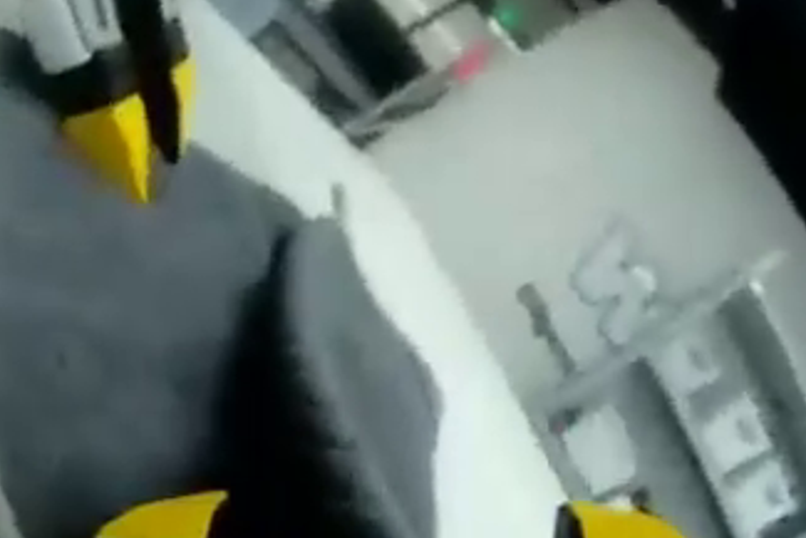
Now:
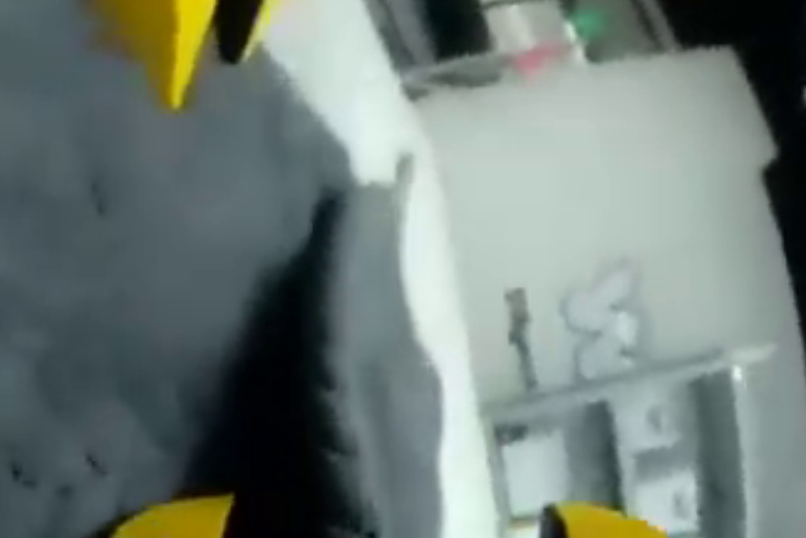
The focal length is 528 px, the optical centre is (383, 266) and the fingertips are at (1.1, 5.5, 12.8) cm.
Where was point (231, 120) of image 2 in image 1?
[189, 198]
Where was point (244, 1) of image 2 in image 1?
[167, 119]
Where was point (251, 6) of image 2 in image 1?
[173, 121]
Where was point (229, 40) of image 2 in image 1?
[167, 148]
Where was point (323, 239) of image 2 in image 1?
[281, 262]
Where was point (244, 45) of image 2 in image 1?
[178, 148]
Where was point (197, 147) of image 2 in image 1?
[169, 223]
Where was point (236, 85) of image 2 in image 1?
[185, 174]
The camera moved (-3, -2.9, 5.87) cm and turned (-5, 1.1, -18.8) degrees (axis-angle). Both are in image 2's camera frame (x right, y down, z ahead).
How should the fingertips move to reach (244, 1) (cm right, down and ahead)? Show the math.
Match in image 1: (167, 119)
Lens distortion: too large to triangulate
Estimated depth: about 14.2 cm
Right of the camera: about -4.2 cm
Down from the camera: about -8.1 cm
From the fingertips = (right, down, depth) - fingertips = (-4.2, -8.1, 14.2) - (1.1, 5.5, 12.8) = (-5.3, -13.6, 1.4) cm
Would closing now pinch that exact spot? no
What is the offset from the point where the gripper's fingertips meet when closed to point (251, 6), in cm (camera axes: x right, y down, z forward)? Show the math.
Match in image 1: (173, 121)
Lens distortion: too large to triangulate
Estimated depth: about 14.3 cm
Right of the camera: about -4.0 cm
Down from the camera: about -7.9 cm
From the fingertips = (right, down, depth) - fingertips = (-4.0, -7.9, 14.3) - (1.1, 5.5, 12.8) = (-5.1, -13.4, 1.5) cm
Would closing now pinch that exact spot? no
